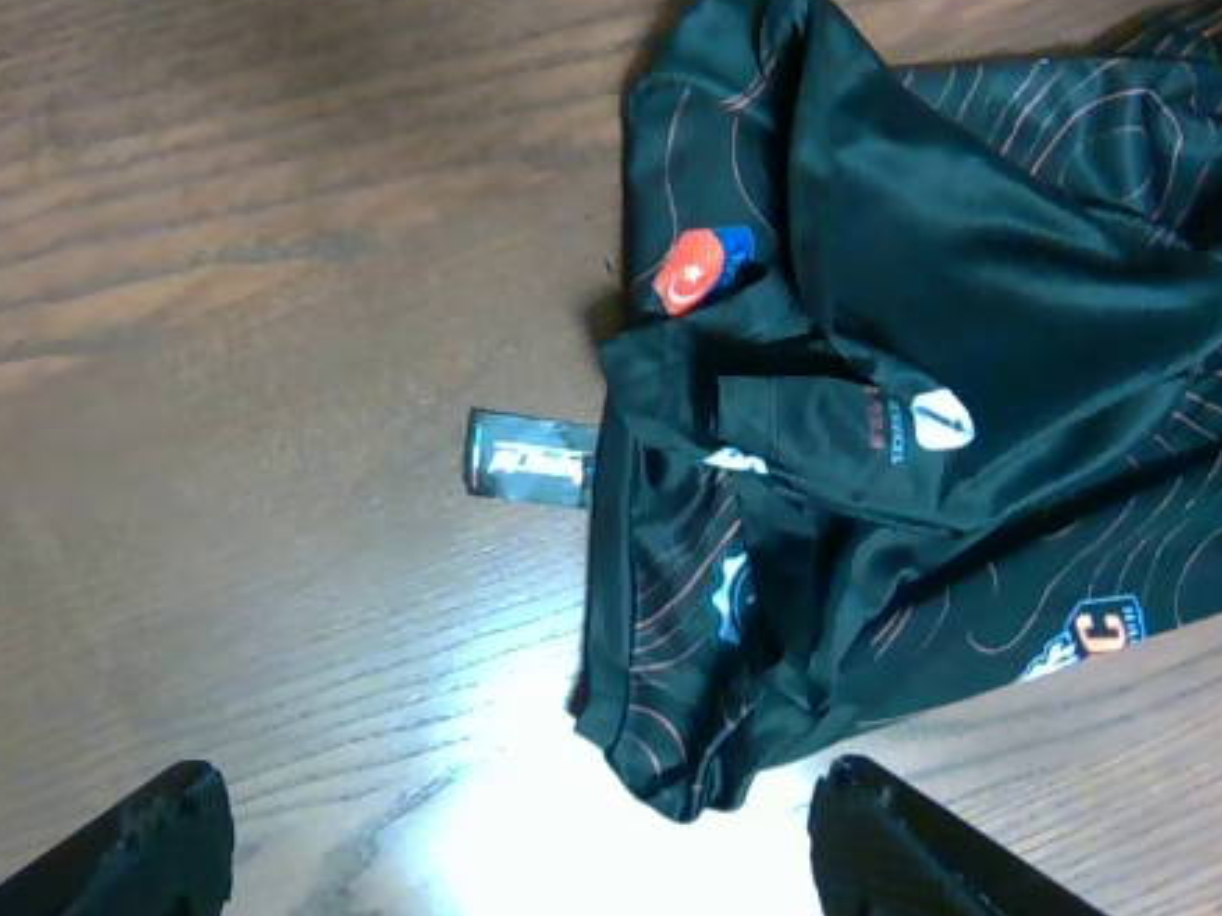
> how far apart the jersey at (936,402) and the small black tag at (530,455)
~0.139 metres
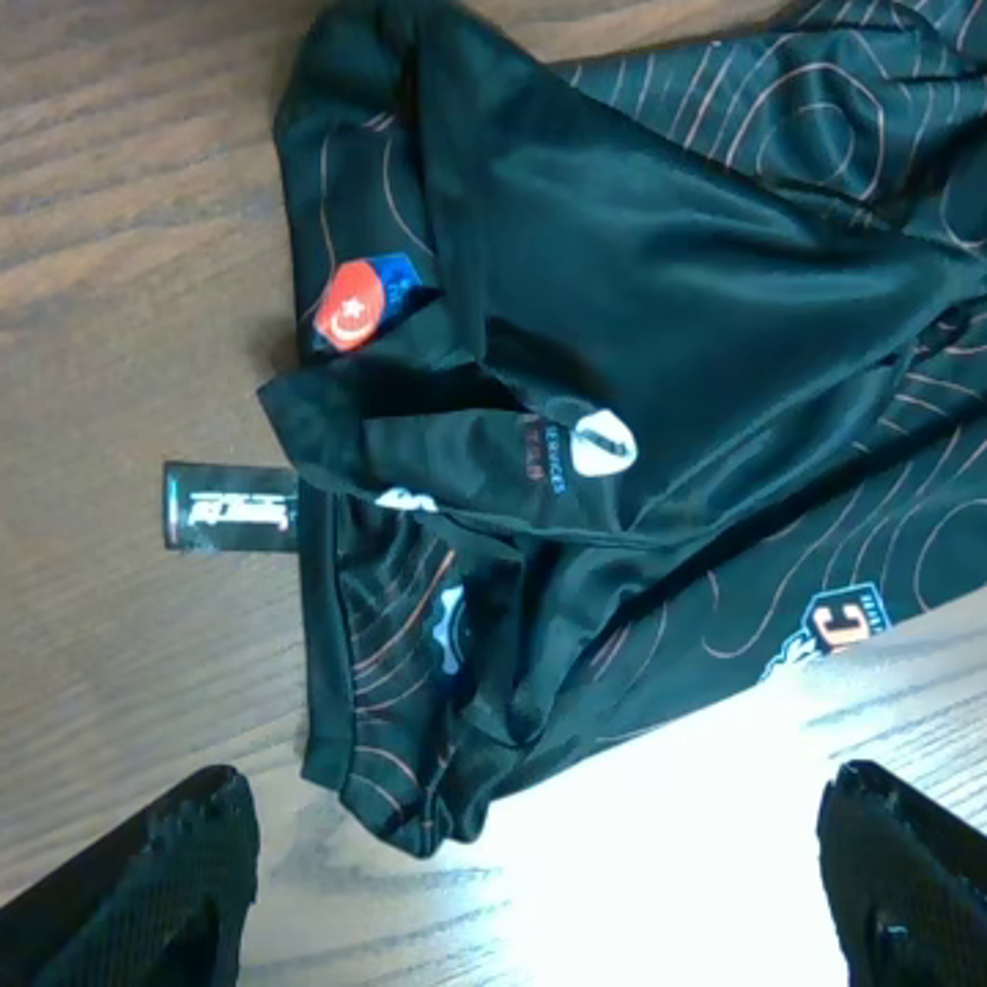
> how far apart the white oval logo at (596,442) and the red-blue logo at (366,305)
~0.088 metres
